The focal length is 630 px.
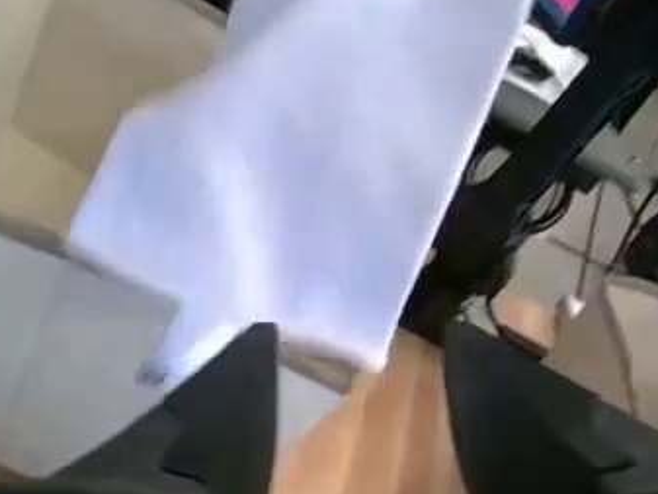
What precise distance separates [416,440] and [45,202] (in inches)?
15.21

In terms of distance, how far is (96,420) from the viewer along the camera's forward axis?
1.089 feet

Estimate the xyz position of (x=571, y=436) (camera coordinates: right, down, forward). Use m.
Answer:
(0.025, 0.020, 0.068)

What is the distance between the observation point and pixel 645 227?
3.004 metres

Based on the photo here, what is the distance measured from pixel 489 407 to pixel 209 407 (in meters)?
0.037

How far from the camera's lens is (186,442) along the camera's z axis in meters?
0.065

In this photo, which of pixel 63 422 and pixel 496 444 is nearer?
pixel 496 444

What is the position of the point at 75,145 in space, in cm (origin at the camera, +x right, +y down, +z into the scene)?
(-22.8, -9.1, 55.5)

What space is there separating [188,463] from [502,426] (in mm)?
41

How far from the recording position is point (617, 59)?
53.6 cm

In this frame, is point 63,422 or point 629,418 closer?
point 629,418

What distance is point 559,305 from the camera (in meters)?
0.844

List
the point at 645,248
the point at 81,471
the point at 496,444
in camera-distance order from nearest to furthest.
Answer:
the point at 81,471, the point at 496,444, the point at 645,248

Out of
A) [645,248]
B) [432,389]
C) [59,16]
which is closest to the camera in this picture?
[59,16]

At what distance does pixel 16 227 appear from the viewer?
26.1cm

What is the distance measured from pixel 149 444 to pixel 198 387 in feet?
0.046

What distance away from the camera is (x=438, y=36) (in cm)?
17.9

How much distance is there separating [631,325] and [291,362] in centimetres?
36.4

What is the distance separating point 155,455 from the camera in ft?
0.204

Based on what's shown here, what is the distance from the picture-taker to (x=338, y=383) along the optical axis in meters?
0.299

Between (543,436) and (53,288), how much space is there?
253 mm

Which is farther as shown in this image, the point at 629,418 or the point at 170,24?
the point at 170,24

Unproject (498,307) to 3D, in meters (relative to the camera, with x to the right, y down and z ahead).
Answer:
(0.204, 0.073, 0.781)
